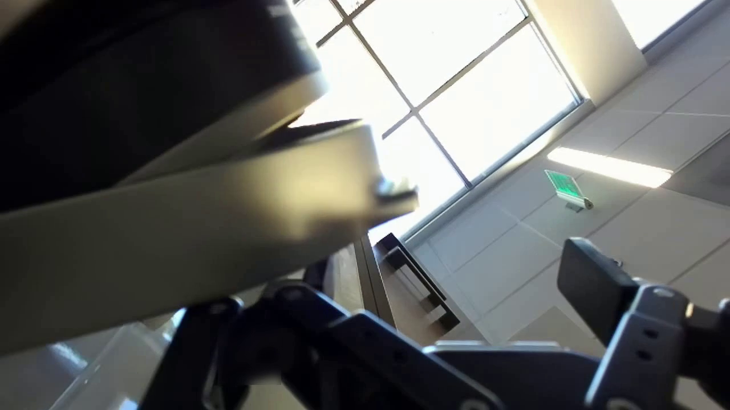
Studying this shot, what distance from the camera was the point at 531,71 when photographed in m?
3.877

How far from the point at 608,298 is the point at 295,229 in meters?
0.097

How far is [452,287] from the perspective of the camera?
119.79 inches

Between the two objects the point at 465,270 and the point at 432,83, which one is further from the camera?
the point at 432,83

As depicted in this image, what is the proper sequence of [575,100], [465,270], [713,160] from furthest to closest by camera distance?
[575,100]
[465,270]
[713,160]

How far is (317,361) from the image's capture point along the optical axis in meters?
0.099

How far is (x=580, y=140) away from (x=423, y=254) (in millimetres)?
1627

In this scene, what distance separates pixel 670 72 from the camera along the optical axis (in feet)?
11.018

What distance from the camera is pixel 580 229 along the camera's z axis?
2590 mm

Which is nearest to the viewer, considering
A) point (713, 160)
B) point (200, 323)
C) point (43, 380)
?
point (200, 323)

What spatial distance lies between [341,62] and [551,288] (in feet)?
8.891

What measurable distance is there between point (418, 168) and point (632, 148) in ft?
5.832

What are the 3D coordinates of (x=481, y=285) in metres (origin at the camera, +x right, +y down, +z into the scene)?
(0.760, 0.535, 2.822)

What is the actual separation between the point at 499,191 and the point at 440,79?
1.182m

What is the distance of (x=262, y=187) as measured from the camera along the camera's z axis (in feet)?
0.345

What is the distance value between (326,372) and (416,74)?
405.4 cm

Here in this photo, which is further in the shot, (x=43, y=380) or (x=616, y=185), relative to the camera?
(x=616, y=185)

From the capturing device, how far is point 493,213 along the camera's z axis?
3.498m

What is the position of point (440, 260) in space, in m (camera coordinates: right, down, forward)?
(0.597, 0.448, 3.461)

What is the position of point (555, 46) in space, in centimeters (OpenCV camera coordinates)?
(166.5, -142.5, 373.1)

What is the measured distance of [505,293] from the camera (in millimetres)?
2594

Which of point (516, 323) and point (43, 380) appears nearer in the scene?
point (43, 380)

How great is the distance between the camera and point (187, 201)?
0.332 ft
